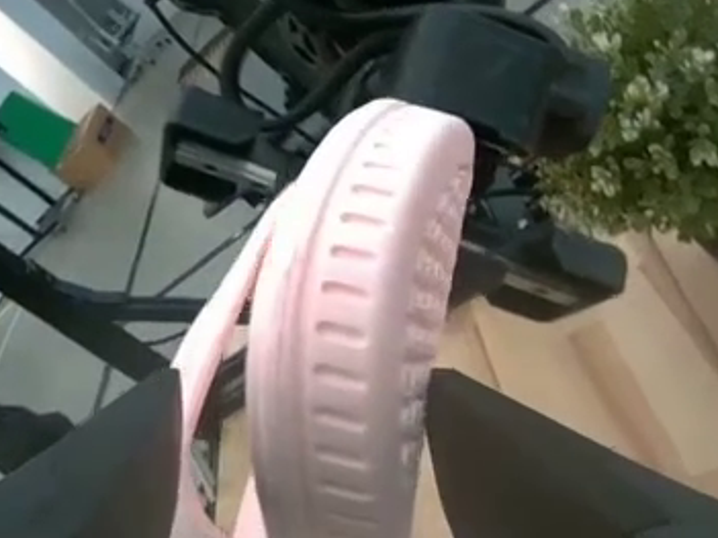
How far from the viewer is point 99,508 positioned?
6.0 centimetres

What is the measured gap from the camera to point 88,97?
6.050m

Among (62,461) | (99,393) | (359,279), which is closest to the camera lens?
(62,461)

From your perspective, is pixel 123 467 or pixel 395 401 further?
pixel 395 401

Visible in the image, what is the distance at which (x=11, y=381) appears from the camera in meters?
4.517

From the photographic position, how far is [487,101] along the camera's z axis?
214 mm

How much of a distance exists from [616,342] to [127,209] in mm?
4993

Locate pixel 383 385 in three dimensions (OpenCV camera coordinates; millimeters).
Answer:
(3, 18, 103)

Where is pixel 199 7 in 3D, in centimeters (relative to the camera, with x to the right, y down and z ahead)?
(-12.1, -19.7, 48.9)

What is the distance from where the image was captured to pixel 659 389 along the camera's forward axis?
0.490 meters

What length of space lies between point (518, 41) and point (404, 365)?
0.145 metres

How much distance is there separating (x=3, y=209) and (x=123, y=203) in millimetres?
1448

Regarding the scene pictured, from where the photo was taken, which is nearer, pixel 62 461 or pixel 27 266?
pixel 62 461

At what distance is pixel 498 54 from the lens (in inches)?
8.46

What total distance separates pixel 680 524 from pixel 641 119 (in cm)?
34.8

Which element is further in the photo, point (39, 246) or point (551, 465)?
point (39, 246)

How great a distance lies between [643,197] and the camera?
40.0 cm

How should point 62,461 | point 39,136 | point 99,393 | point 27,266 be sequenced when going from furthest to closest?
point 39,136, point 99,393, point 27,266, point 62,461

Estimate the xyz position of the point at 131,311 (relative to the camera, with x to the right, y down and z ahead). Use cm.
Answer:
(-24.4, 4.6, 68.5)

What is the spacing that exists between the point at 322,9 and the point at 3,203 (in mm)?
6414

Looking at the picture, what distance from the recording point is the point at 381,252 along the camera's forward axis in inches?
4.17

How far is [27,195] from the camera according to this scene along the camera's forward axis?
5874 millimetres

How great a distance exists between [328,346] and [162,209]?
464.7 cm
